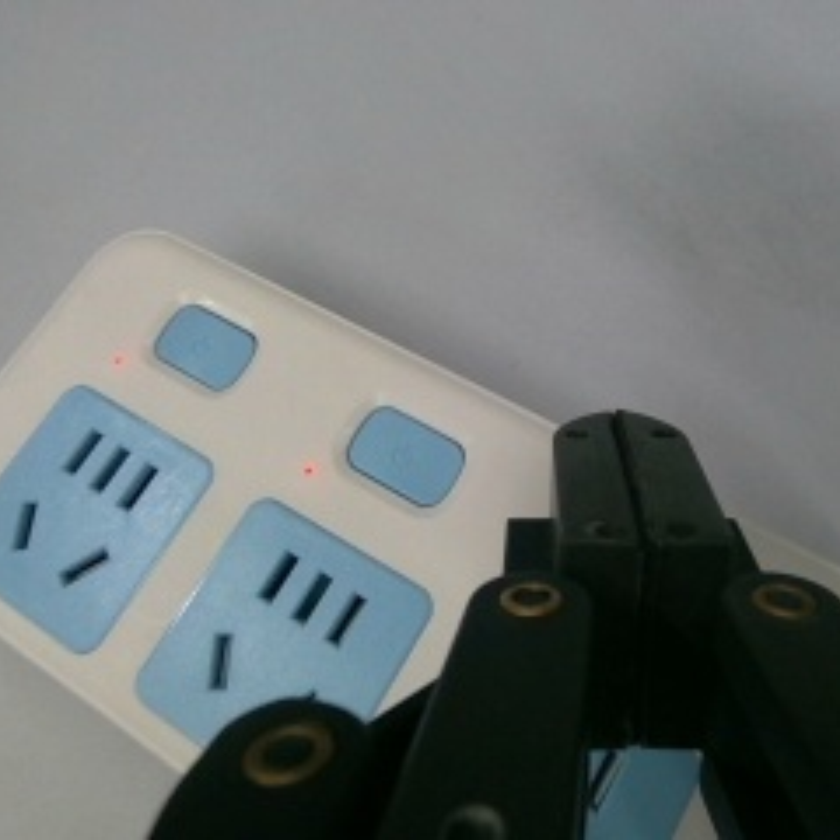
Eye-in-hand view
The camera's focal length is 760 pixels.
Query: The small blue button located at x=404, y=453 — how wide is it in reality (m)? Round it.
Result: 0.01 m
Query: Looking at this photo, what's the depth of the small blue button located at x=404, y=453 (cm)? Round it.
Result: 11 cm
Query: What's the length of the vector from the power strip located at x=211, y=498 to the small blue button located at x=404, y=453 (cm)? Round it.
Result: 3 cm
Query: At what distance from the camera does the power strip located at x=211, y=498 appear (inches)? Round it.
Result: 5 in
